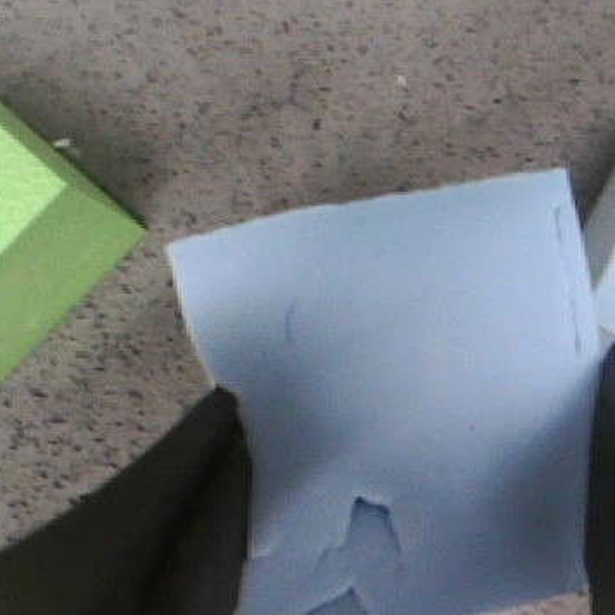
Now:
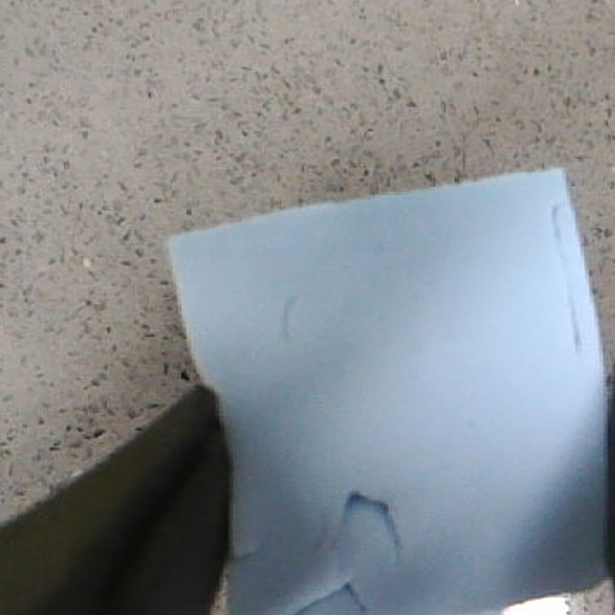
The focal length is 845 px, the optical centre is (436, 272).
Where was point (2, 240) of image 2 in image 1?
[328, 47]
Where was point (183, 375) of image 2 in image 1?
hidden
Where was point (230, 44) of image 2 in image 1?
out of view
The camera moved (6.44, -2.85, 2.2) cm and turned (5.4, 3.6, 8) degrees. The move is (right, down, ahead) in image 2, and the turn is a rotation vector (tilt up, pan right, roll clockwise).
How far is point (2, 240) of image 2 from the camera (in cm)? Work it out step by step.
In image 1: (328, 47)
Lens distortion: small
With the camera's turn undone = (328, 47) rotated by (-5.4, -3.6, -8) degrees = (252, 149)
Disparity in x = 252 - 2 = 250 px
Pixels from centre = 252 - 436 = -184 px
Depth = (focal length * move right - pixels from centre * move ahead) / disparity = (845 * 6.44 - (-184) * 2.2) / 250 = (5441.8 - (-404.8)) / 250 = 5846.6 / 250 = 23.4 cm
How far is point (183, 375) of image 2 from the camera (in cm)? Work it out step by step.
In image 1: hidden, so can't triangulate
Estimated depth: about 23.4 cm
